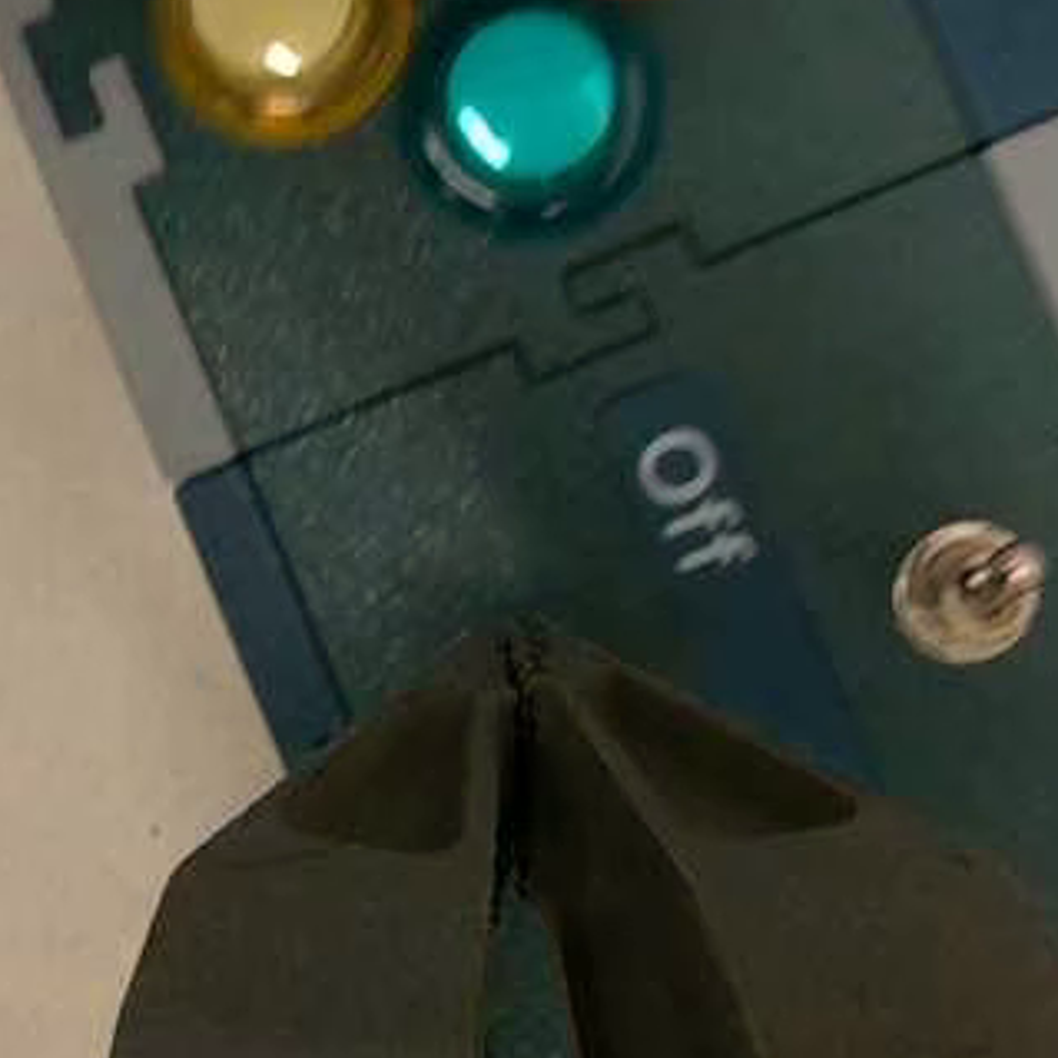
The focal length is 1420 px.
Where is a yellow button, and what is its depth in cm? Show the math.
Location: (283, 1)
Edges: (154, 11), (412, 11)
Size in pixels = 412 - 154 = 258 px
Actual size ~ 3.2 cm
Depth = focal length * actual size / size in pixels = 1420 * 3.2 / 258 = 17.6 cm
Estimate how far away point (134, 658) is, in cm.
26.4
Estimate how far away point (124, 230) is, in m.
0.179
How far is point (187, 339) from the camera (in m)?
0.178
